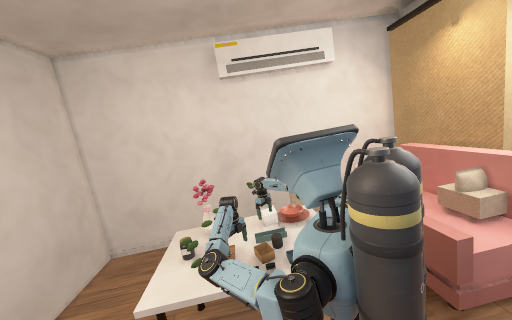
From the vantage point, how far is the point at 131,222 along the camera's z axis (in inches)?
116.56

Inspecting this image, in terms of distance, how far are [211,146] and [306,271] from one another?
2574mm

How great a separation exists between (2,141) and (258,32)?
2898mm

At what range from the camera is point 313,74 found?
2.945 m

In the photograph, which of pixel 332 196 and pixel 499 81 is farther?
pixel 499 81

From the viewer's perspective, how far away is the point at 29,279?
187.8 centimetres

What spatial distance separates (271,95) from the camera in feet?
9.587

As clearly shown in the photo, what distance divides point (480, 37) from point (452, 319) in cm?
236.5

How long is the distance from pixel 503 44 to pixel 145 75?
3635 mm

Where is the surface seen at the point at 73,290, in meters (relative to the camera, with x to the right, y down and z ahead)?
(-1.997, 1.428, 2.296)

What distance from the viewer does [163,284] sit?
1.191 metres

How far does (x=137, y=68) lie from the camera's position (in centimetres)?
268.3

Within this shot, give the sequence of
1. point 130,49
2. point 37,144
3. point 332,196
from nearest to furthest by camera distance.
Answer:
point 332,196 < point 37,144 < point 130,49

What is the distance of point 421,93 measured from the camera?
8.499 feet

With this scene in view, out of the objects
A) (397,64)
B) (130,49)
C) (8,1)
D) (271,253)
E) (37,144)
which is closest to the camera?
(271,253)

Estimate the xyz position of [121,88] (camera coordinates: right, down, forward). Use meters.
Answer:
(-1.728, -0.918, 2.696)

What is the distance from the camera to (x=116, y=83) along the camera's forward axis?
268.1cm

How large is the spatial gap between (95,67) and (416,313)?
353.4 cm

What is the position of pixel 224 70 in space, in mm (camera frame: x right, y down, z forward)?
(-404, -1148, 2692)

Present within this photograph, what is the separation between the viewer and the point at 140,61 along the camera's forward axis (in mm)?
2675

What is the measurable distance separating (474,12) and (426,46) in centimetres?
50.1

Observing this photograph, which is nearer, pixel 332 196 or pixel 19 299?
pixel 332 196
